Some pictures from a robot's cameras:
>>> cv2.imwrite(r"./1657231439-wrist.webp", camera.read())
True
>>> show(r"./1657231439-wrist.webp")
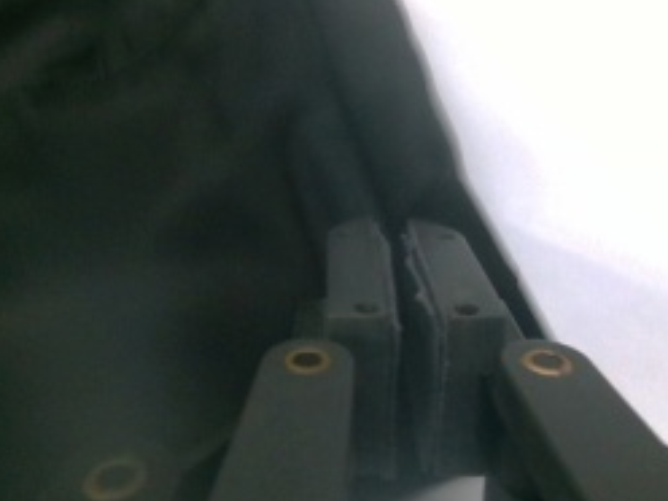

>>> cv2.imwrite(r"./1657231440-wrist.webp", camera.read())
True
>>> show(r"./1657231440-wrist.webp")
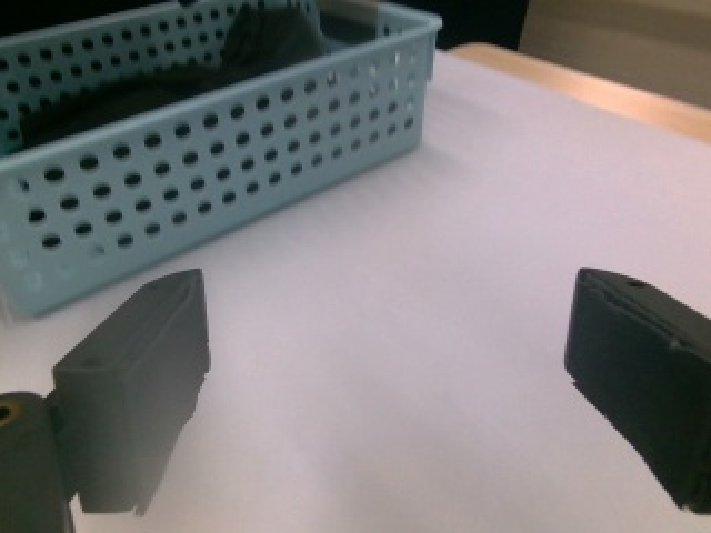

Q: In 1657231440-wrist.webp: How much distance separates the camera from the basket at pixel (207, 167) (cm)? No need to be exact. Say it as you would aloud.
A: Twenty-five centimetres
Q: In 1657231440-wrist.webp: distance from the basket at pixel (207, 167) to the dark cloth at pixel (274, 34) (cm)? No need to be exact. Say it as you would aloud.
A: Twenty-one centimetres
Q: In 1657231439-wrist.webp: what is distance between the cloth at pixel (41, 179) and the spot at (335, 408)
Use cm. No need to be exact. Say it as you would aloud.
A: Eleven centimetres
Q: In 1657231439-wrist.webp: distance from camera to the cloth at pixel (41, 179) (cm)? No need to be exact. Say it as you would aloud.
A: Fourteen centimetres
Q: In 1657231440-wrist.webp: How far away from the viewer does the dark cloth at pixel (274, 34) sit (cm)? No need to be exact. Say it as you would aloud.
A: Forty centimetres
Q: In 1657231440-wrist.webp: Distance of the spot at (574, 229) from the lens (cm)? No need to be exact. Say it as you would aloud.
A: Twenty-seven centimetres
